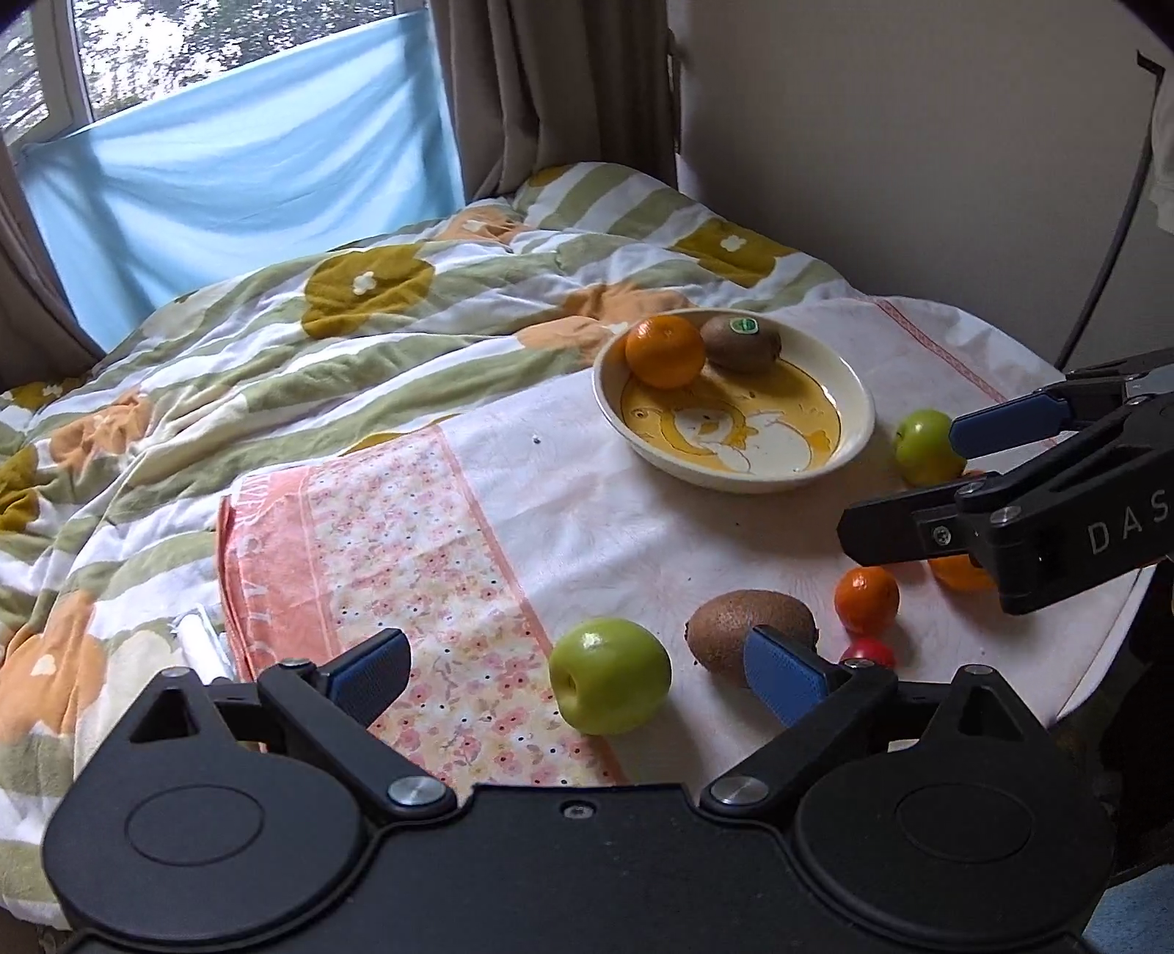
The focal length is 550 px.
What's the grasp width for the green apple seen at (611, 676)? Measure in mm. It measures about 53 millimetres.
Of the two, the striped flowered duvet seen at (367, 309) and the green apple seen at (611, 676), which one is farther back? The striped flowered duvet is further.
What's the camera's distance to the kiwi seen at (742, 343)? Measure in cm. Roughly 38.5 centimetres from the viewpoint.
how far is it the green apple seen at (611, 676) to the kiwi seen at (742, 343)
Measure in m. Approximately 0.276 metres.
